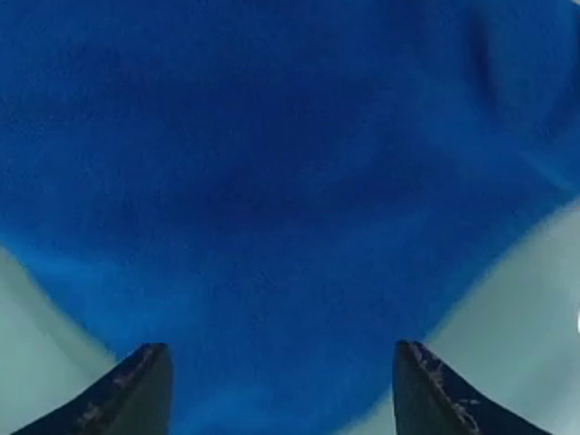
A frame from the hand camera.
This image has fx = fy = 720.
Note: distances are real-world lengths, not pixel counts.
**Question:** Pixel (321, 330) is how far from pixel (144, 146)? Round it.
**Answer:** That's roughly 3 in.

**Question:** what depth is pixel (61, 52) at
Round it.
**Answer:** 7 in.

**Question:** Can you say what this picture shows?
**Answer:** It shows a close view from a gripper's camera of a blue, fuzzy-looking cloth spread over a light-coloured surface, with the gripper's two dark fingers in the lower corners.

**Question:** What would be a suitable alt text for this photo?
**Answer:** A soft cloth lies on a pale surface, with two dark gripper fingers at the bottom edge.

**Question:** How far does the blue towel near (208, 104) lie from the point of view of this shot? Round it.
**Answer:** Depth: 8 in.

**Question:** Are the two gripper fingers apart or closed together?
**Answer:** The gripper fingers are apart, with a wide gap between them.

**Question:** For the log: distance between pixel (485, 163) and the blue towel near (208, 104)? Round it.
**Answer:** 3 in or so.

